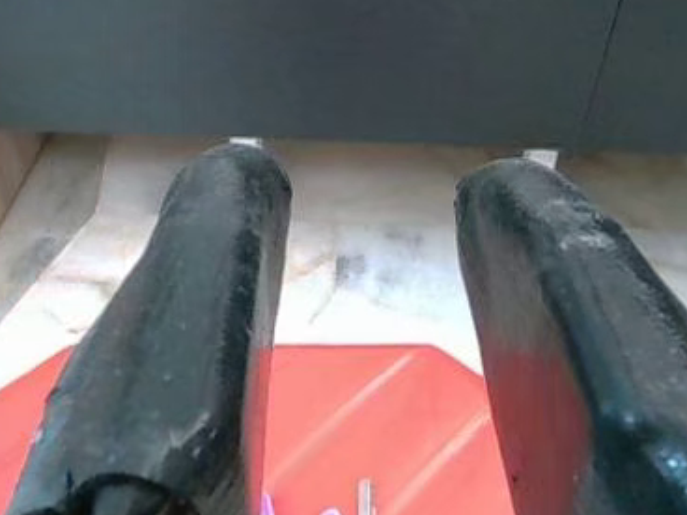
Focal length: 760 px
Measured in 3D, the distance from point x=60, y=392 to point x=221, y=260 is 1.8 centimeters.
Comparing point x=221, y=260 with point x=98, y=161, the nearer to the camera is point x=221, y=260.
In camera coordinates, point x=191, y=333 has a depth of 6.3 centimeters.
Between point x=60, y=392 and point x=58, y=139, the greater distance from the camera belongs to point x=58, y=139.
